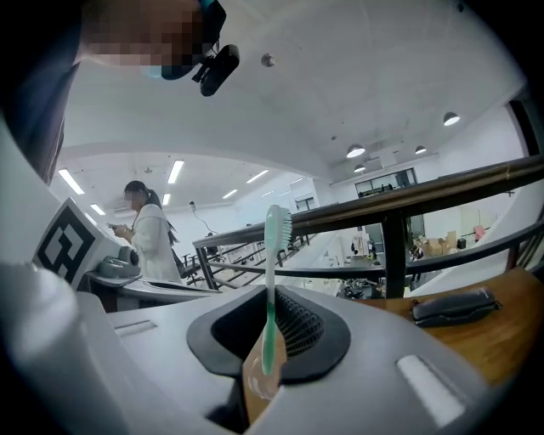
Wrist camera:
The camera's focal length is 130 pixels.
Input: Ranking point x=377, y=246 and point x=178, y=130 by distance from the camera, which comes out farther? Tell me briefly.
Output: Point x=377, y=246.
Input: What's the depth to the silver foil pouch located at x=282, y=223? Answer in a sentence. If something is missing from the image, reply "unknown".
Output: unknown
Input: Is point x=342, y=110 out past 3.5 feet from the camera? (Y/N)
Output: Y
Input: Where in the image can you see a toothbrush? If something is missing from the image, reply "unknown".
Output: x=272, y=280
